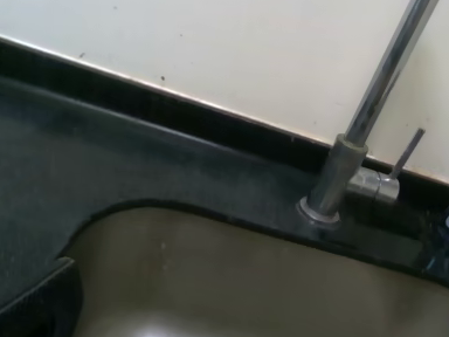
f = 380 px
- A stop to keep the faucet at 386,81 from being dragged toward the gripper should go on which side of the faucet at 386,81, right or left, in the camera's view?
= left
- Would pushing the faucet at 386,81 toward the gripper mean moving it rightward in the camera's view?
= no
